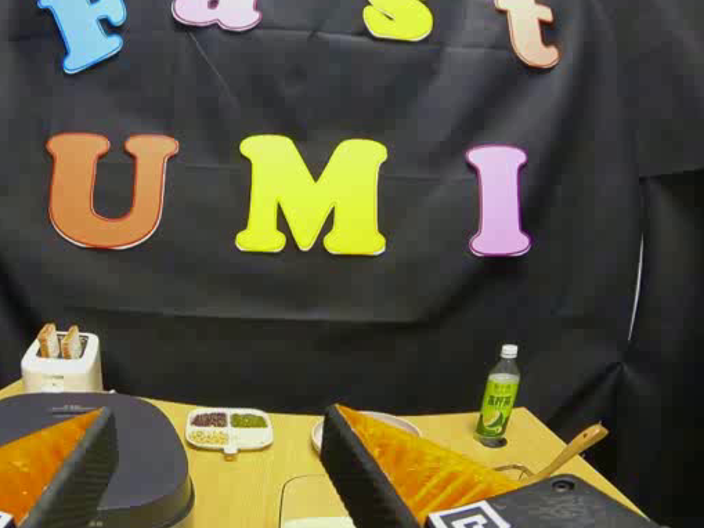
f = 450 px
Q1. what is distance of pixel (96, 184) to the camera
A1. 32.6 in

Q2. depth check: pixel (519, 198) beyond pixel (40, 460)?
A2. yes

Q3. From this vantage point, how far off is pixel (533, 196)?
A3. 40.2 in

Q4. Camera-to-pixel (389, 8) range?
A4. 36.3 in

Q5. depth of pixel (472, 242)
A5. 39.5 in

Q6. Camera distance of pixel (306, 349)?
A6. 38.1 in

Q7. I'd like to know the distance between pixel (40, 460) and pixel (472, 242).
A7. 38.9 in

